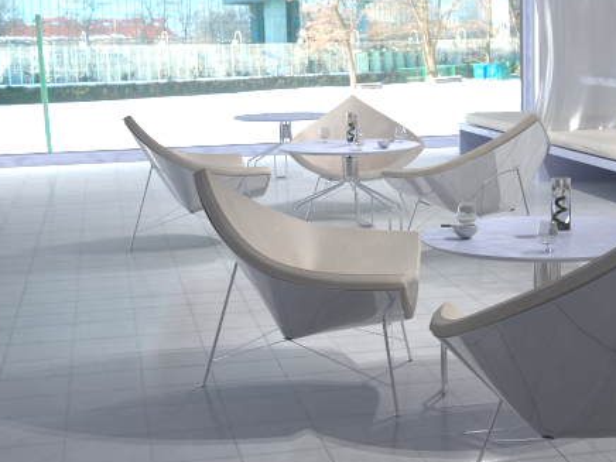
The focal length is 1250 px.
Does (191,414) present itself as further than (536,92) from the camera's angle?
No

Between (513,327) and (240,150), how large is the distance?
946 cm

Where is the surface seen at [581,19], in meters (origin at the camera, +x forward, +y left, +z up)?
(9.47, -2.09, 1.62)

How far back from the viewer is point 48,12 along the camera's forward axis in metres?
13.3

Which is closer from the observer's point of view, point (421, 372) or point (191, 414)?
point (191, 414)

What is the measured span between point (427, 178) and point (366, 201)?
2407mm

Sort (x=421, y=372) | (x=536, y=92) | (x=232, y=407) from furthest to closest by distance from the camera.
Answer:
1. (x=536, y=92)
2. (x=421, y=372)
3. (x=232, y=407)

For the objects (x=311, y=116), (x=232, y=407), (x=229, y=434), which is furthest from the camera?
(x=311, y=116)

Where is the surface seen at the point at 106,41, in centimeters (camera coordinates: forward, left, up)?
(1342, 212, 200)

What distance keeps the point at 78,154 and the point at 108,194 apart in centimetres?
239

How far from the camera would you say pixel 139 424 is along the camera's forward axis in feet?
13.0

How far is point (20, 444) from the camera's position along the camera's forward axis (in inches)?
151

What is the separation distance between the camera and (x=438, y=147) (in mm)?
12490

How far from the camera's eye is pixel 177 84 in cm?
1360

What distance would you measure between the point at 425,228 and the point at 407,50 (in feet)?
22.0

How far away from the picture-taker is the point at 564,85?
31.3ft

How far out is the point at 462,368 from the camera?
447cm

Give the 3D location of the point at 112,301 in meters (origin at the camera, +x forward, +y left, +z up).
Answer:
(5.81, 0.89, -0.32)

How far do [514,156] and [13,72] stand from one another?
26.7 ft

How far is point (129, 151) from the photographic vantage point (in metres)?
12.0

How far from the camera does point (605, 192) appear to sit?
29.1 feet

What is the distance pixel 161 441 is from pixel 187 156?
13.0ft

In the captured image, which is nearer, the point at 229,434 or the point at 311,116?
the point at 229,434
